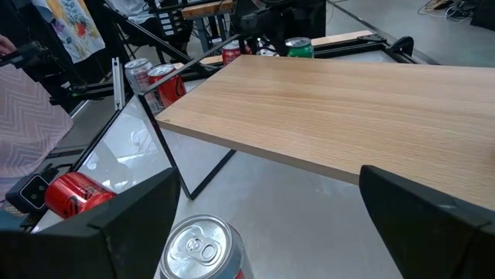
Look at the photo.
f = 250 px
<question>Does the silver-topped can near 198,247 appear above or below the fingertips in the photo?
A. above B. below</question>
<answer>B. below</answer>
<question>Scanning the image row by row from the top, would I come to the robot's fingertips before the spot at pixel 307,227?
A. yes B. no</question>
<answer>A. yes</answer>
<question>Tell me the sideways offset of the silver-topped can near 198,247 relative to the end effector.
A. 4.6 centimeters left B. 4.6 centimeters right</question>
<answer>A. 4.6 centimeters left</answer>
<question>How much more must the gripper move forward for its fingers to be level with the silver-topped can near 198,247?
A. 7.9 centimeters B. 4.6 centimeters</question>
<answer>B. 4.6 centimeters</answer>
